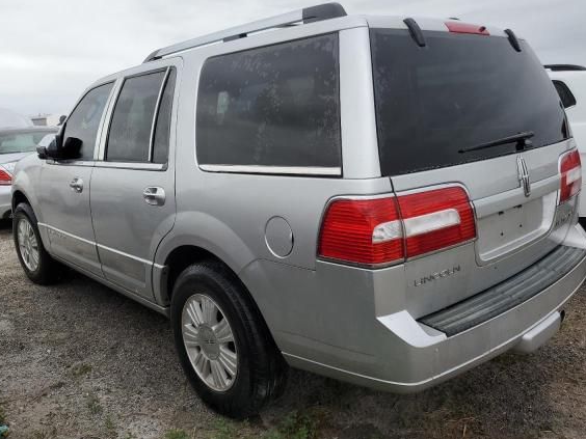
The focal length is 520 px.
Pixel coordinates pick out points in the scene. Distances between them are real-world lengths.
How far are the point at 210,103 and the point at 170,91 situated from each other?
0.40 metres

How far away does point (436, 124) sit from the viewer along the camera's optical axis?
2.03 m

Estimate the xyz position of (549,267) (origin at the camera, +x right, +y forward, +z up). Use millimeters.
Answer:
(1202, 2469, -224)

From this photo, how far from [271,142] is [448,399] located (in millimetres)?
1615

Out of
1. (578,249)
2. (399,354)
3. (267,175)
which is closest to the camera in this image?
(399,354)

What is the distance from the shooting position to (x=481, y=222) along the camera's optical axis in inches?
81.7

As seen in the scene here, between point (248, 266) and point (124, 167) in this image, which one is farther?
point (124, 167)

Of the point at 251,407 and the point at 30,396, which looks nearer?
the point at 251,407

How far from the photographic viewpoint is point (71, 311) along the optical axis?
13.8ft

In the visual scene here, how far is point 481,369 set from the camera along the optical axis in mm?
2959

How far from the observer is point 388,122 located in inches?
75.1

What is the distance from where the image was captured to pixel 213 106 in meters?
2.57

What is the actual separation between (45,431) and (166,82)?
192 centimetres

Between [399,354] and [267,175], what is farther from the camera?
[267,175]

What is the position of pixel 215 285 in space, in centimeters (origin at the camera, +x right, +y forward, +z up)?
(-36, 244, -31)

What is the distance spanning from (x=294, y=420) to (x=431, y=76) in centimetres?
173

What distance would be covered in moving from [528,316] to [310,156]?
114 cm

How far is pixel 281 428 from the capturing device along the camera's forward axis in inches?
100

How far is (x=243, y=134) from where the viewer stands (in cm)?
237

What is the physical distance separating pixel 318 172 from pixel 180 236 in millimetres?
960

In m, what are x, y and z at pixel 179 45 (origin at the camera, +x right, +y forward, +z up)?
(-0.67, 3.10, 1.04)

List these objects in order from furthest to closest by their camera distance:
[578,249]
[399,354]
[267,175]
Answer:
[578,249] > [267,175] > [399,354]

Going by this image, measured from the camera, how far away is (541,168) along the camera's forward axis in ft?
7.86
